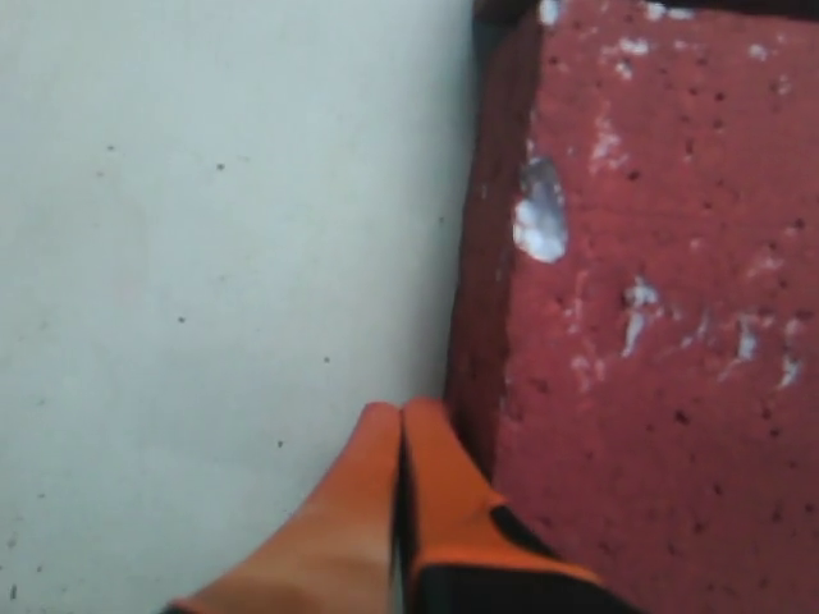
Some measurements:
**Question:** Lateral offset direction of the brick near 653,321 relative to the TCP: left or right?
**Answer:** right

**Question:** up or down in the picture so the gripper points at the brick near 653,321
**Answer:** up

